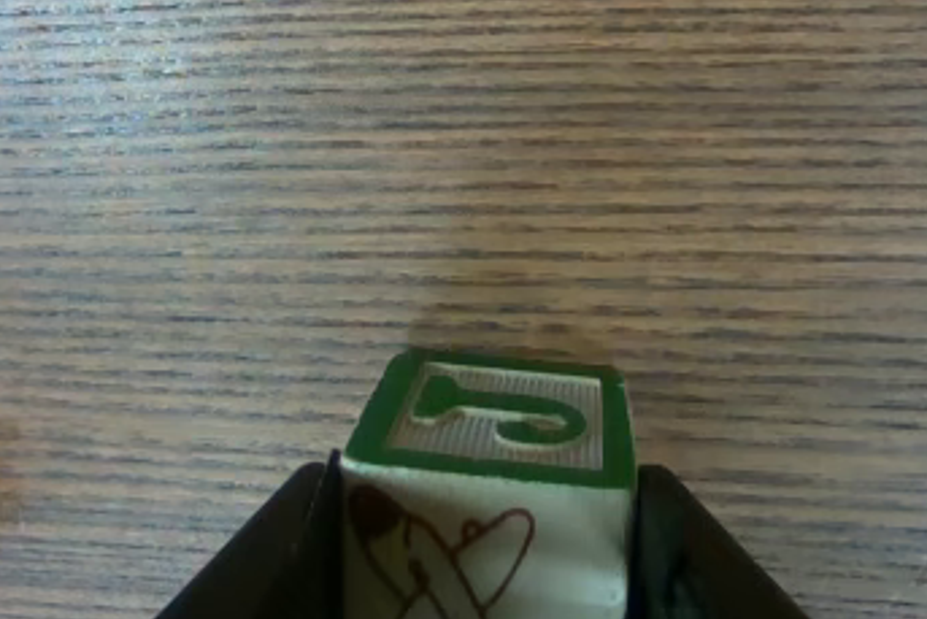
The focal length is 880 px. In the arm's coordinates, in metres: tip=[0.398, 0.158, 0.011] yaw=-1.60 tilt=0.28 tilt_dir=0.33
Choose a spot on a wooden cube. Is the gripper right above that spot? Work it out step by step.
Wooden cube: at (493, 509)
Going straight down, the gripper lands at: (484, 506)
Gap right in the image ≈ 0.001 m
Gap up in the image ≈ 0.004 m
Image right, in the arm's axes = (cos(yaw), sin(yaw)) = (cos(-1.60), sin(-1.60)) = (-0.029, -1.000)
Image up, in the arm's axes = (-sin(yaw), cos(yaw)) = (1.000, -0.029)
Move = gap right × image right + gap up × image up = 0.001 × (-0.029, -1.000) + 0.004 × (1.000, -0.029) = (0.004, -0.001) m
Goal = tip + move = (0.398, 0.158) + (0.004, -0.001) = (0.402, 0.157) m
Distance to move = √(0.004² + (-0.001)²) = 0.004 m
Lined up (within 0.02 m)? 0.004 < 0.02, so yes
